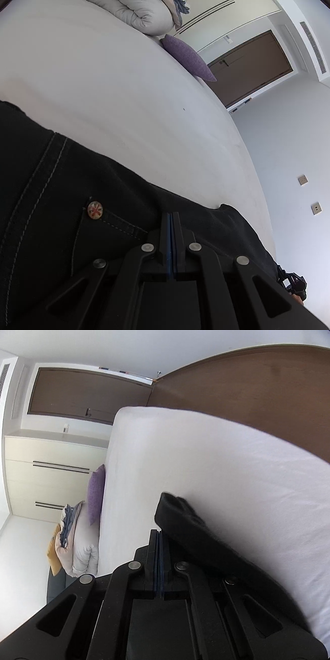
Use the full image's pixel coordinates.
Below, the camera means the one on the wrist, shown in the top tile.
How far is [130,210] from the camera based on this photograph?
106 millimetres

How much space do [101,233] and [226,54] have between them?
3.32 metres

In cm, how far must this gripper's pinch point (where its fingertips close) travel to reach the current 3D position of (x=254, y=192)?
50.0

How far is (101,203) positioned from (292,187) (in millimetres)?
1872

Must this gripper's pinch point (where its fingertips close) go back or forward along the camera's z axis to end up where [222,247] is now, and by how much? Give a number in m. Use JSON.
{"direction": "forward", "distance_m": 0.037}

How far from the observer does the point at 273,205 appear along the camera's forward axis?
1.35 meters

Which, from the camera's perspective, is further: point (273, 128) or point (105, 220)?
point (273, 128)

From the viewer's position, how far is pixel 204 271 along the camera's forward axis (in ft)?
0.19

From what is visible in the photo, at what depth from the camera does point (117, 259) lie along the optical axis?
0.230ft

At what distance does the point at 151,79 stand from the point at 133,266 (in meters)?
0.35

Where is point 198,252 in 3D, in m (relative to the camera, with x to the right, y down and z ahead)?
(0.018, 0.046, 0.073)

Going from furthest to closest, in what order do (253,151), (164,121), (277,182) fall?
(253,151) > (277,182) > (164,121)

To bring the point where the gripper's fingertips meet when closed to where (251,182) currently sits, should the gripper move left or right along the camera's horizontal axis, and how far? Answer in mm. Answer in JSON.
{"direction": "right", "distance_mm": 334}

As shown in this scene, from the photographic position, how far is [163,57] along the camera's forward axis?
0.57 m

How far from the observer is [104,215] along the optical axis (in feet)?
0.30

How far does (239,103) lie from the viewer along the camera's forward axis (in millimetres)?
2919

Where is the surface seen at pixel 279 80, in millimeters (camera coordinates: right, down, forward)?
(2458, -1881, 2363)

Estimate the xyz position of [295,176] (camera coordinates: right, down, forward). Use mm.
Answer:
(1479, 97, 1311)

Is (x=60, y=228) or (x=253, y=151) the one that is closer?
(x=60, y=228)

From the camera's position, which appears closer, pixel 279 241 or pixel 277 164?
pixel 279 241

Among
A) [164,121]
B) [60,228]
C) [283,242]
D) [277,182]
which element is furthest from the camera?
[277,182]

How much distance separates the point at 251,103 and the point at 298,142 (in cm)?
155.7

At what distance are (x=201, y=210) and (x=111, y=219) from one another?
102 mm

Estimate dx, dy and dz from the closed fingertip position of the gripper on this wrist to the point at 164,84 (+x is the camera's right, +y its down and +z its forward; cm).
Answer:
(-0.1, -25.1, 23.9)

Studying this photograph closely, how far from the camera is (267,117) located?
7.128ft

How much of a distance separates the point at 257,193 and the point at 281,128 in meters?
2.01

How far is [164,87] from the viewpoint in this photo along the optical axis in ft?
1.14
